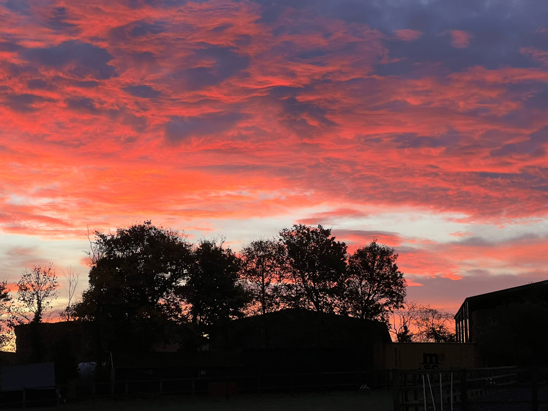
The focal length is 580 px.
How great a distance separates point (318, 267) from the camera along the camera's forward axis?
1983 inches

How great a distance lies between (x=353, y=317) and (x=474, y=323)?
16115 millimetres

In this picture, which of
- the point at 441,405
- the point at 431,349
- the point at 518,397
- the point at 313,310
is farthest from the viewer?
the point at 313,310

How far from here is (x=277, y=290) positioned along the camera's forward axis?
2062 inches

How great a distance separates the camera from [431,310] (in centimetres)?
7613

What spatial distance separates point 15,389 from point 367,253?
31.1 meters

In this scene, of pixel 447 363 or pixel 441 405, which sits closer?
pixel 441 405

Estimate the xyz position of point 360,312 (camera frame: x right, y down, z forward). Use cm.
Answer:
(745, 922, 4994)

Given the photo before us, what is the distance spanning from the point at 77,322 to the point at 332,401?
29.7 m

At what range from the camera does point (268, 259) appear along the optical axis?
5522 cm

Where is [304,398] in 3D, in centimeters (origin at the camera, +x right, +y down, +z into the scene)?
(169, 1082, 3259)

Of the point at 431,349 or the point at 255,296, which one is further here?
the point at 255,296

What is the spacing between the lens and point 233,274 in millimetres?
47997

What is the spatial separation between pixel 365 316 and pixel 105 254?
2280cm

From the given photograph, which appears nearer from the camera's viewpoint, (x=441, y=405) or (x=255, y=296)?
(x=441, y=405)

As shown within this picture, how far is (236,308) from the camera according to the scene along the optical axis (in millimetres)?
47184

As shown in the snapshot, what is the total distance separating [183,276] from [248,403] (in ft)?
63.3

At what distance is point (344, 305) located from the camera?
49.9 m

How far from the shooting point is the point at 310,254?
168 ft

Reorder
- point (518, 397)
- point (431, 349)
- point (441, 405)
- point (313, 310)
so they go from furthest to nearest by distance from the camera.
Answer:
point (313, 310), point (431, 349), point (518, 397), point (441, 405)

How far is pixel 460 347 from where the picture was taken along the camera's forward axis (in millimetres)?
43597

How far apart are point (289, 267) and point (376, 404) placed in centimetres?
2541

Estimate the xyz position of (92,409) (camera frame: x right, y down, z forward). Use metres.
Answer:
(-8.63, 9.72, 27.71)
